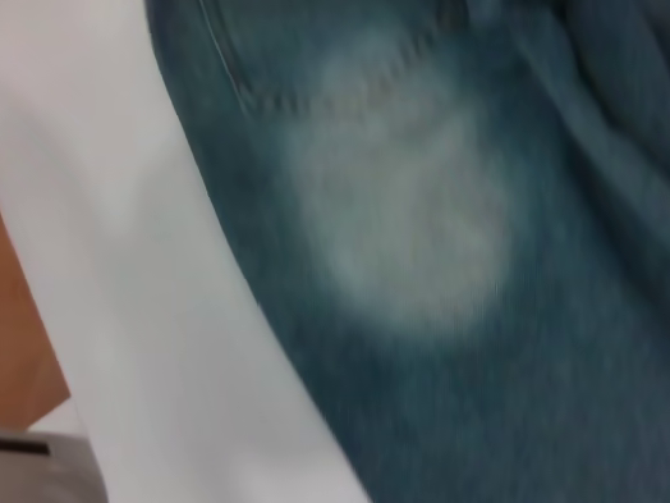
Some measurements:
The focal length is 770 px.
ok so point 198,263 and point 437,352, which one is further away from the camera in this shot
Point 198,263
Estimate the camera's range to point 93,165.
16.6 inches
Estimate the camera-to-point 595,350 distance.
12.2 inches
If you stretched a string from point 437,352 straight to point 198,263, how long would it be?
5.0 inches
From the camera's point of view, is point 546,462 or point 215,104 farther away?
Point 215,104
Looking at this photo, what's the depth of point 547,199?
13.1 inches
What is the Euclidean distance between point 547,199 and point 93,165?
9.4 inches
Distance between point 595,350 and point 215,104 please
8.8 inches
